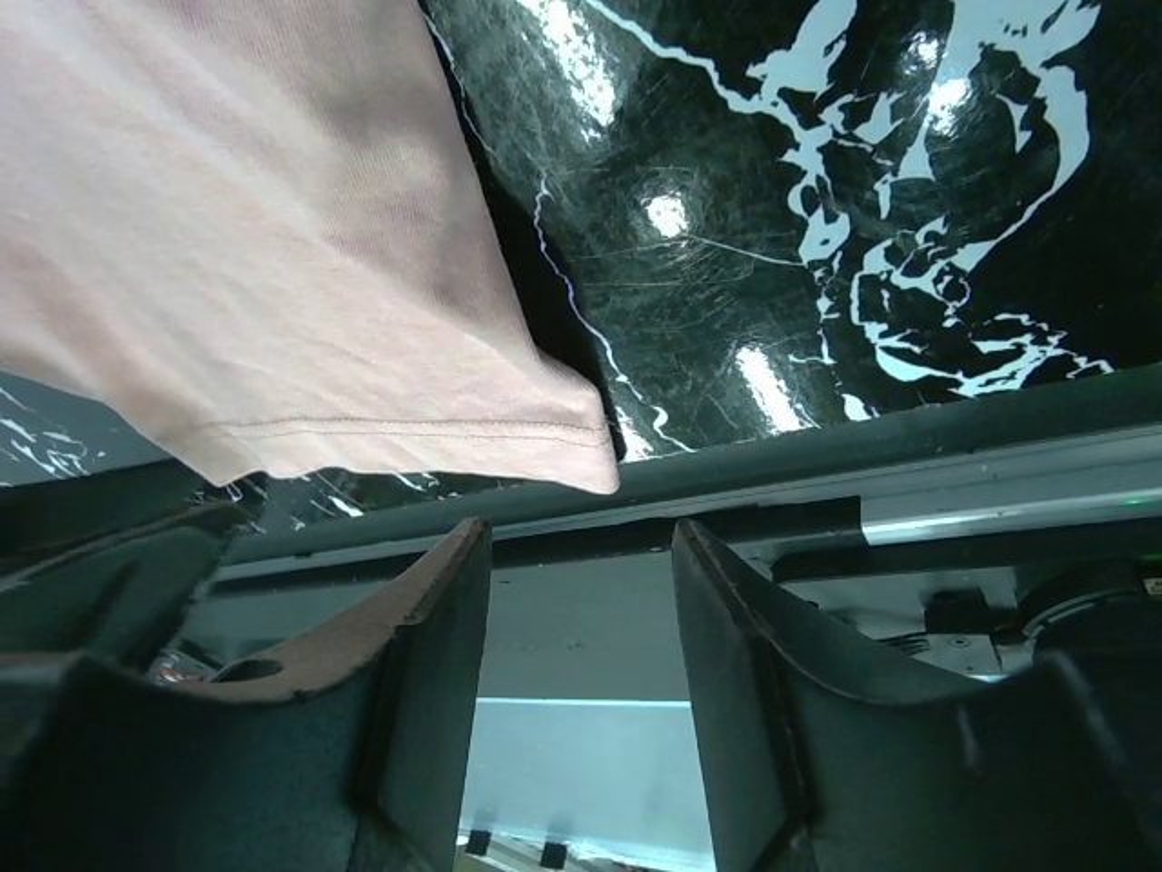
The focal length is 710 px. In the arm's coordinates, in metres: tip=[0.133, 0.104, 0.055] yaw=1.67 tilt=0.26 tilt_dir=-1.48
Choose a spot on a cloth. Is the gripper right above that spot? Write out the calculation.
Cloth: pixel (251, 262)
Going straight down, the gripper lands at: (632, 373)
Gap right in the image ≈ -0.100 m
Gap up in the image ≈ 0.019 m
Image right, in the arm's axes = (cos(yaw), sin(yaw)) = (cos(1.67), sin(1.67)) = (-0.099, 0.995)
Image up, in the arm's axes = (-sin(yaw), cos(yaw)) = (-0.995, -0.099)
Move = gap right × image right + gap up × image up = -0.100 × (-0.099, 0.995) + 0.019 × (-0.995, -0.099) = (-0.009, -0.101) m
Goal = tip + move = (0.133, 0.104) + (-0.009, -0.101) = (0.124, 0.003) m
Distance to move = √((-0.009)² + (-0.101)²) = 0.101 m
Lined up (within 0.02 m)? 0.101 ≥ 0.02, so no
